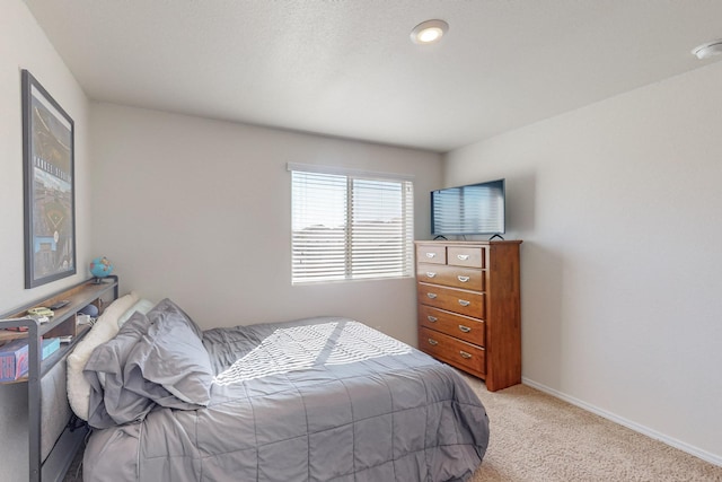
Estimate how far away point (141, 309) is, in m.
2.38
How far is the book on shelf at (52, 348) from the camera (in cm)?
141.8
